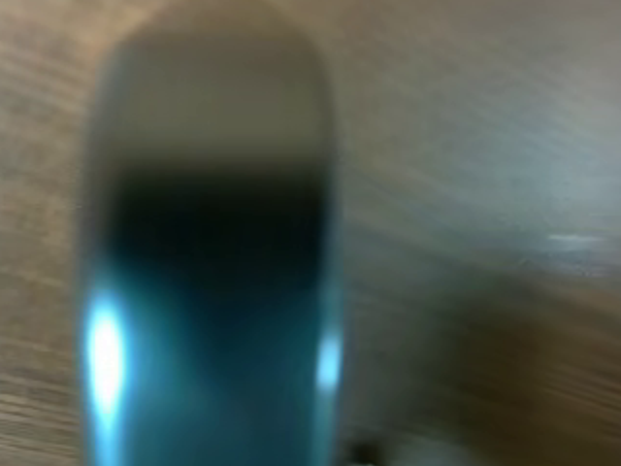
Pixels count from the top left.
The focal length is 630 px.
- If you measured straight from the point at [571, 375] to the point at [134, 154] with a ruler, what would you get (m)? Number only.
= 0.125
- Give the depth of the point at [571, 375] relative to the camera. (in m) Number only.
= 0.169
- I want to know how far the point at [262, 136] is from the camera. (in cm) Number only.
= 11.3
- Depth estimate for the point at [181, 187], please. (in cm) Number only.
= 10.9
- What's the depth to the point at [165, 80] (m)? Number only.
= 0.105
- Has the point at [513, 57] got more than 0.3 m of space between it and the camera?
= no
